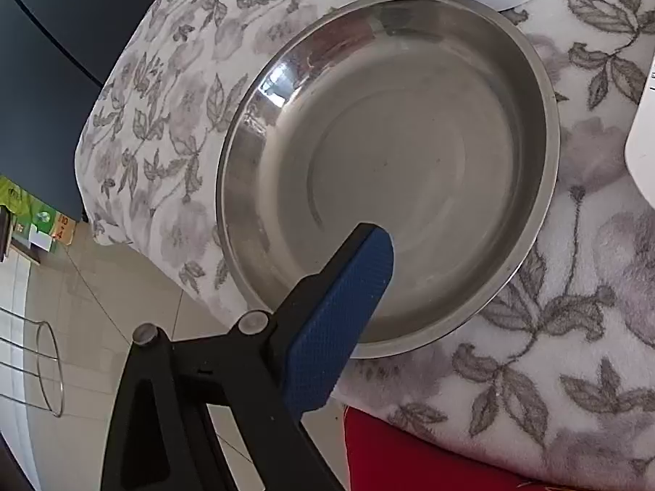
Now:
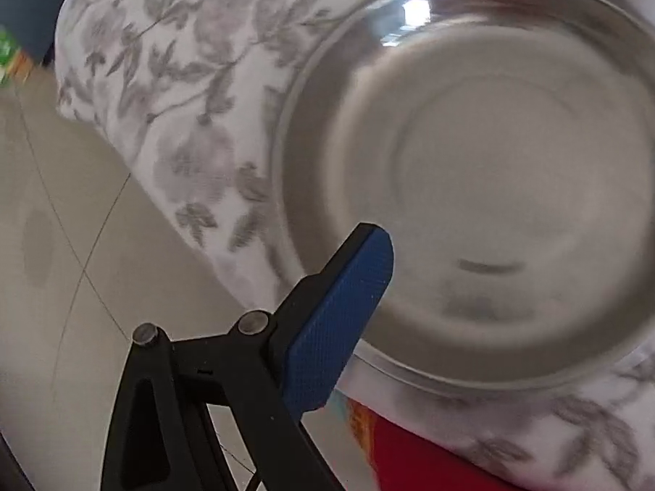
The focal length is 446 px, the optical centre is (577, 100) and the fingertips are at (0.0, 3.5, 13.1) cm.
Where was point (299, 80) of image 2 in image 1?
[227, 150]
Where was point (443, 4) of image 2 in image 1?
[321, 52]
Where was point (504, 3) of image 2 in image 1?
[365, 33]
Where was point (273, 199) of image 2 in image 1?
[227, 244]
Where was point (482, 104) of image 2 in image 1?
[362, 121]
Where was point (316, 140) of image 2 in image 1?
[250, 191]
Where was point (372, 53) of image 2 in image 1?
[273, 112]
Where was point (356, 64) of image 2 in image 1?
[262, 125]
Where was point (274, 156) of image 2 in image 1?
[221, 213]
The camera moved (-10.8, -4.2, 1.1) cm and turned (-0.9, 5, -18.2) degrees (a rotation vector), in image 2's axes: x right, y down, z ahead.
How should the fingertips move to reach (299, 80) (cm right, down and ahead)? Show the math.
Match in image 1: (227, 150)
Lens distortion: too large to triangulate
Estimated depth: about 20.2 cm
Right of the camera: about -14.7 cm
Down from the camera: about -1.1 cm
Offset = (right, down, depth) - fingertips = (-14.7, -1.1, 20.2) - (0.0, 3.5, 13.1) = (-14.7, -4.6, 7.1) cm
Between the fingers? no
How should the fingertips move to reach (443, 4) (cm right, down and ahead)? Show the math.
Match in image 1: (321, 52)
Lens distortion: too large to triangulate
Estimated depth: about 25.7 cm
Right of the camera: about -8.1 cm
Down from the camera: about -5.8 cm
Offset = (right, down, depth) - fingertips = (-8.1, -5.8, 25.7) - (0.0, 3.5, 13.1) = (-8.1, -9.3, 12.6) cm
Between the fingers? no
